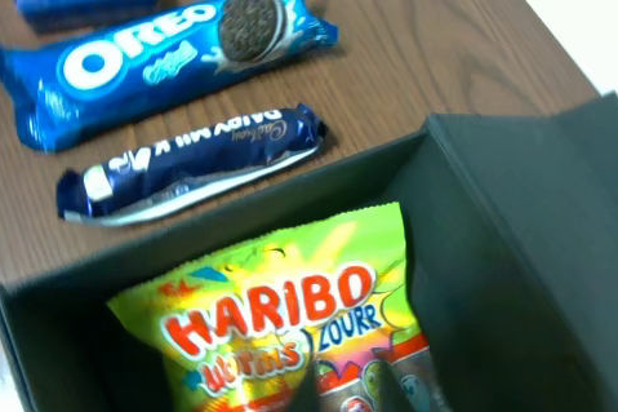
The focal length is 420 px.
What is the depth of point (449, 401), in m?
0.229
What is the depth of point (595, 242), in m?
0.247
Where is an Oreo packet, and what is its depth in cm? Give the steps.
Position in the image: (102, 79)
Edges: (11, 98), (336, 37)
Apparent size = √((336 − 11)² + (98 − 37)²) = 331 px
Real size ≈ 18.4 cm
Distance = focal length × real size ÷ apparent size = 420 × 18.4 ÷ 331 = 23.3 cm
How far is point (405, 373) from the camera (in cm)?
21.7
